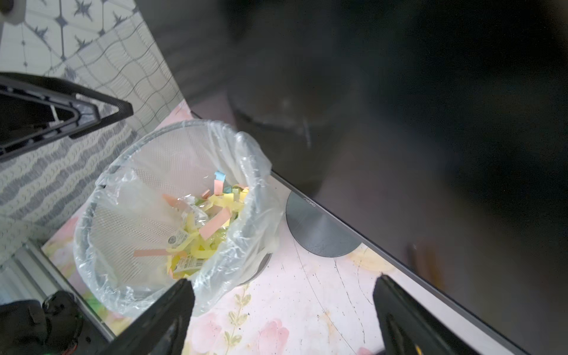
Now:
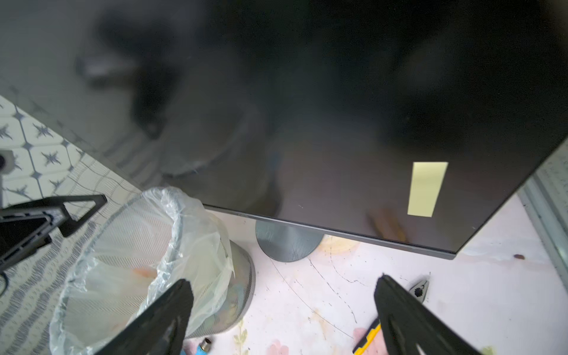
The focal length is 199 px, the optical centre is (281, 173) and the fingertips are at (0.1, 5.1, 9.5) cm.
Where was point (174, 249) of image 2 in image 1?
[252, 222]
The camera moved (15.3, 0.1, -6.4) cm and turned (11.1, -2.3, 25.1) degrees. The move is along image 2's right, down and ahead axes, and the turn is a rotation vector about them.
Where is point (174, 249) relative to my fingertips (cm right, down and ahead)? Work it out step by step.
Same point in image 1: (252, 222)
Lens distortion: small
With the camera's turn undone = (252, 222) rotated by (-11.1, 2.3, -25.1) degrees = (292, 271)
Disparity in x = 292 - 174 = 118 px
Pixels from centre = 292 - 281 = 11 px
Depth = (focal length × move right - pixels from centre × move ahead) / disparity = (199 × 15.3 - 11 × (-6.4)) / 118 = (3044.7 - (-70.4)) / 118 = 3115.1 / 118 = 26.4 cm
Right of the camera ≈ -14.1 cm
Down from the camera ≈ 9.4 cm
From the fingertips = (right, down, depth) - fingertips = (-14.1, 9.4, 26.4) - (0.1, 5.1, 9.5) = (-14.2, 4.3, 16.9) cm
Between the fingers? no
